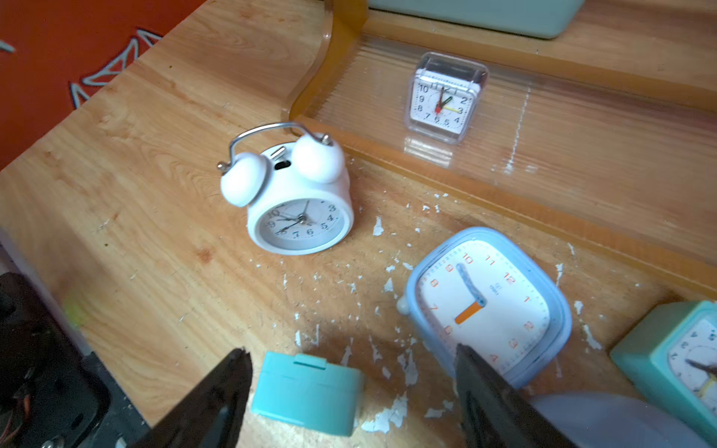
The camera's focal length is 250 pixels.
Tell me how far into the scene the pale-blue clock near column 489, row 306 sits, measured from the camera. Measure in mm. Approximately 179 millimeters.
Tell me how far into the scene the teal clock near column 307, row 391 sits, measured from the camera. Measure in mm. Approximately 142 millimeters.
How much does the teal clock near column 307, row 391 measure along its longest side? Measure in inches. 2.4 inches, roughly.
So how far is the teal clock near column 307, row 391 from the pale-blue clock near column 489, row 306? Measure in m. Best guess: 0.134 meters.
